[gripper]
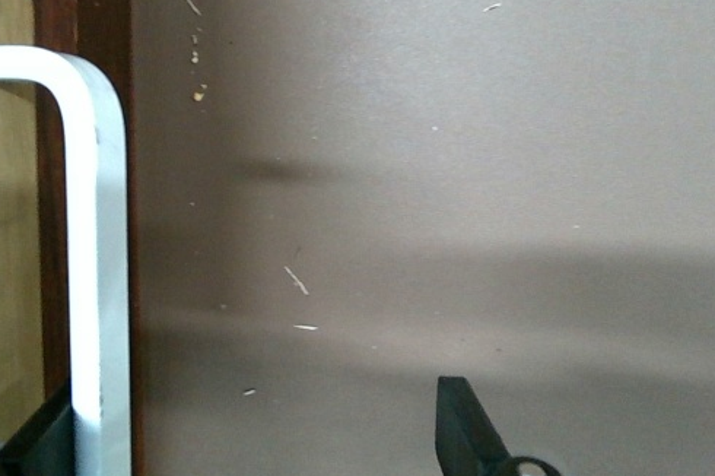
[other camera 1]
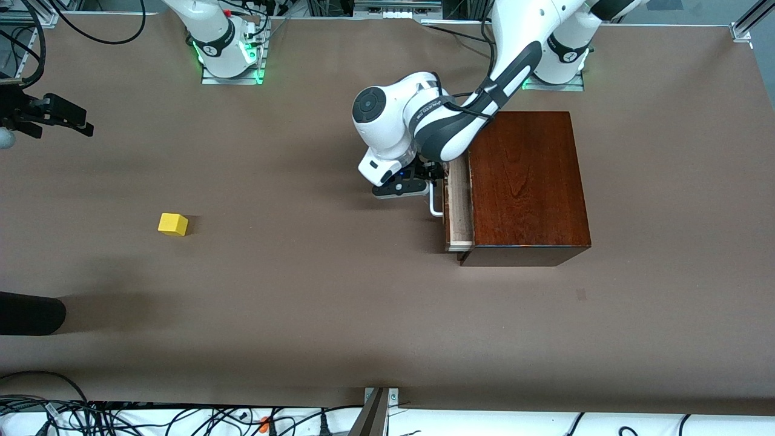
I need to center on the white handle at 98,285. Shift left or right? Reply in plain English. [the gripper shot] Measured against the claw, the white handle at 98,285 lies left.
